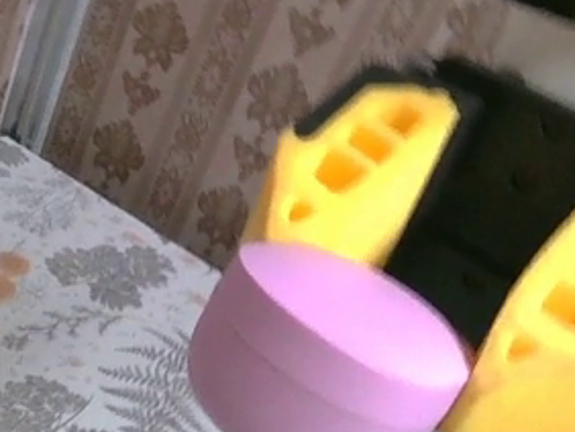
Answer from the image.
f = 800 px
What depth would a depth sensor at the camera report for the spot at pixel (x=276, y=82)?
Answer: It's roughly 76.4 centimetres from the lens.
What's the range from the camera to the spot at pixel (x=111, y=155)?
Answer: 85.5 centimetres or so.
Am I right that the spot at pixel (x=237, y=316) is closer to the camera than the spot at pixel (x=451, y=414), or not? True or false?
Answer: true
